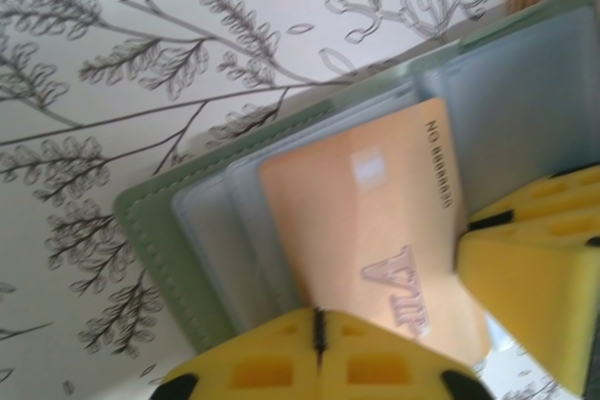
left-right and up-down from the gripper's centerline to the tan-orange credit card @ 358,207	10 mm right, 23 mm up
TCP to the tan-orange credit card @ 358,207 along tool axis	20 mm
